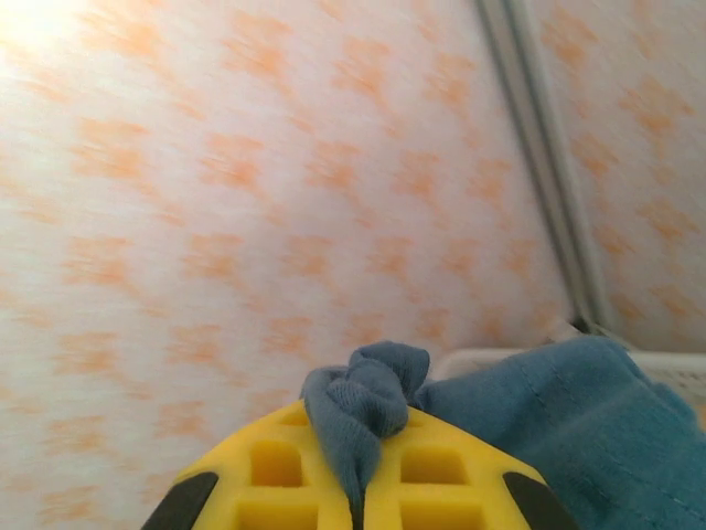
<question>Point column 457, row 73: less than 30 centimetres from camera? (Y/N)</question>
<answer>N</answer>
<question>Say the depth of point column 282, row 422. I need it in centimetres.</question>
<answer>The camera is 8 centimetres from point column 282, row 422.</answer>
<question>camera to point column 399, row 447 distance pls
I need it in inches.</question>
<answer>Approximately 3 inches.</answer>
